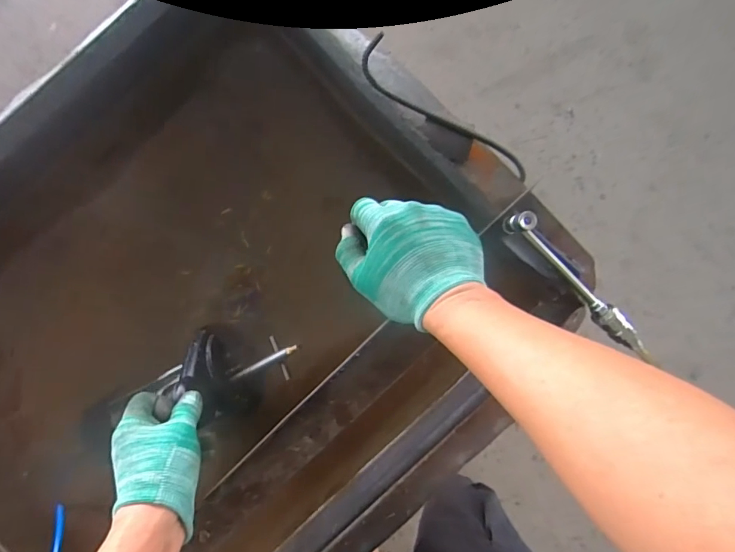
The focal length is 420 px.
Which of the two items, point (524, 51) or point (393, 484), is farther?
point (524, 51)

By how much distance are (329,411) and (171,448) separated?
145 millimetres

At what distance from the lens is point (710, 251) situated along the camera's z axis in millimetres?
1198

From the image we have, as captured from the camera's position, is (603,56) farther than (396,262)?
Yes

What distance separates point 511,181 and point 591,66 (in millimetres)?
996

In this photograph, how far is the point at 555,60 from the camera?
1173 millimetres

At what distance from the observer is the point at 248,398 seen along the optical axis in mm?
521

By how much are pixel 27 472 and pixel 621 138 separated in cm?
145.2

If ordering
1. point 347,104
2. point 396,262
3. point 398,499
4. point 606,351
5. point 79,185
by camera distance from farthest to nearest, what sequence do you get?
point 79,185 > point 347,104 > point 398,499 > point 396,262 > point 606,351

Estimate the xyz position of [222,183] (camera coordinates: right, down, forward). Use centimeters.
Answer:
(-21.3, -13.5, 60.3)

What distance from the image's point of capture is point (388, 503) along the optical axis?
1.366 ft

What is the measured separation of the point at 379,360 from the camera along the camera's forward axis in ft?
1.413

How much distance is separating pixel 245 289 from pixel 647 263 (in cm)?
114.2

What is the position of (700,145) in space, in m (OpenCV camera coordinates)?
(0.921, -0.366, 1.268)

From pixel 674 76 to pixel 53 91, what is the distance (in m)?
1.550

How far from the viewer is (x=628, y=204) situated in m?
1.239

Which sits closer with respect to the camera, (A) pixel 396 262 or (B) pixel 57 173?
(A) pixel 396 262

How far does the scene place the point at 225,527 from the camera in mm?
405

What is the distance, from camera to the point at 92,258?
574mm

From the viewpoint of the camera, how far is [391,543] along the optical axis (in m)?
1.157

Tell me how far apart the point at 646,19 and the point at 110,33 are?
129.4cm

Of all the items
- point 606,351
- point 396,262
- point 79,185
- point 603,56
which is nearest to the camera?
point 606,351

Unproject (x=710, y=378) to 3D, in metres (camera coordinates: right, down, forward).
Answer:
(0.910, 0.274, 1.219)
